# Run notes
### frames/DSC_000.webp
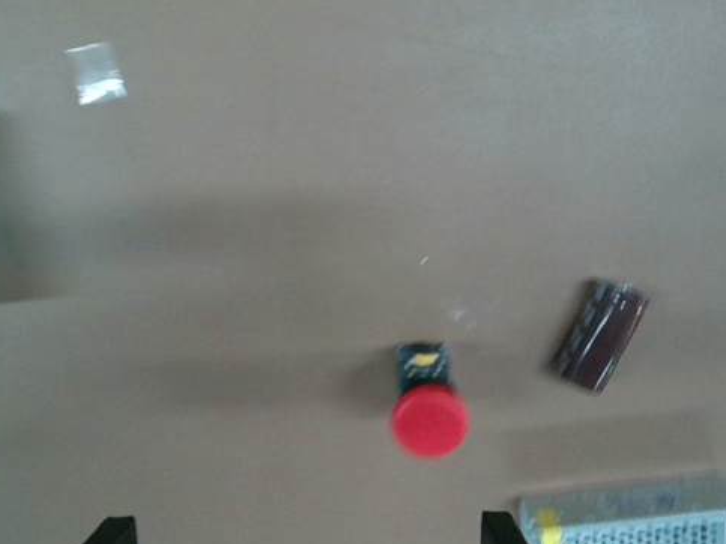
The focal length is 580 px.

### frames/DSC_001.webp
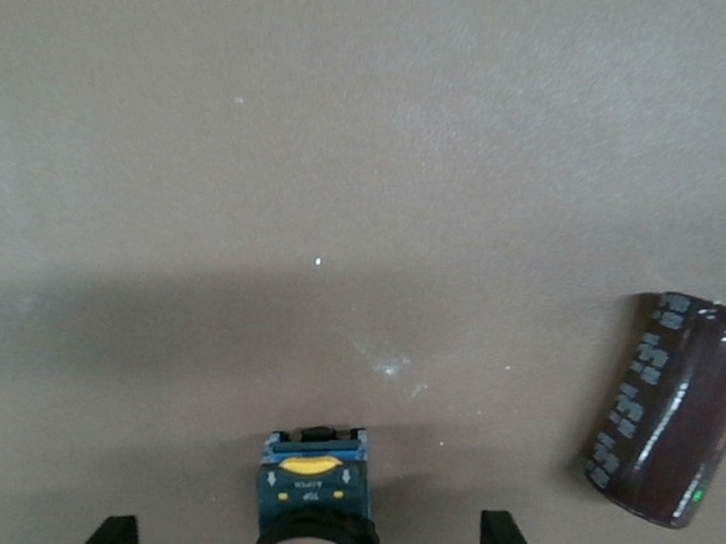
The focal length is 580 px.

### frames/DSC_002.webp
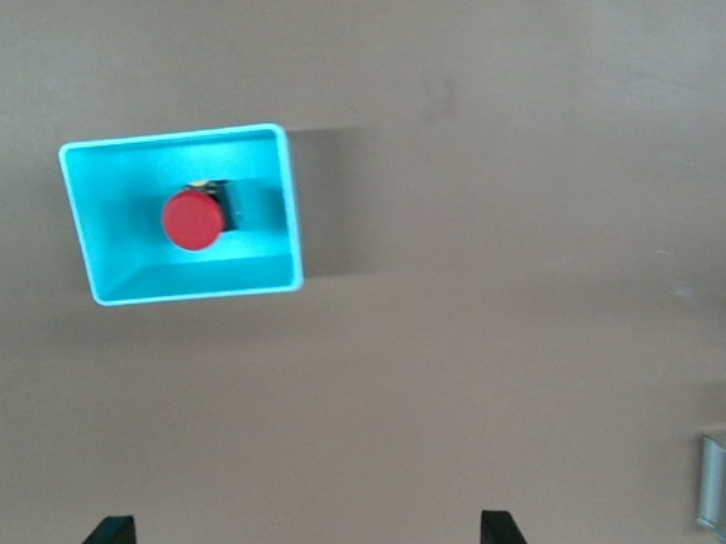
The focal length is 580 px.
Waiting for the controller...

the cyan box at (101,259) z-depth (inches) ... 15.8
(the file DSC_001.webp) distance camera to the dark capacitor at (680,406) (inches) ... 6.3
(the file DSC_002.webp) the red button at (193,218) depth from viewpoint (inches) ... 14.7
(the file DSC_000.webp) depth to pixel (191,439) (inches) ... 14.8
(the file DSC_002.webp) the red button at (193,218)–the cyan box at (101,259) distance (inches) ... 3.2
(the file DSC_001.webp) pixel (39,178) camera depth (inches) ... 6.7
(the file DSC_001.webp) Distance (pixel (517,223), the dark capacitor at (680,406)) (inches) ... 2.7
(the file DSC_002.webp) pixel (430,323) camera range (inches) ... 18.6
